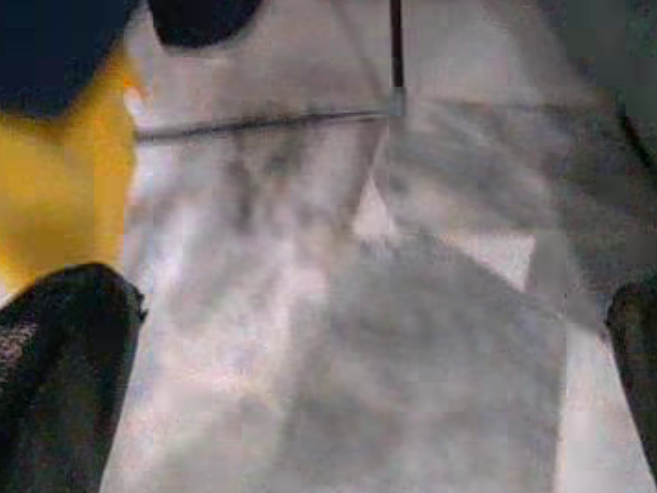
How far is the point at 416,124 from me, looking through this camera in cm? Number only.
107
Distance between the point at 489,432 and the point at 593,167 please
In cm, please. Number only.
43
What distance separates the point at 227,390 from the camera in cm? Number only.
81
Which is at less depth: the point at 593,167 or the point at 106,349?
point at 106,349
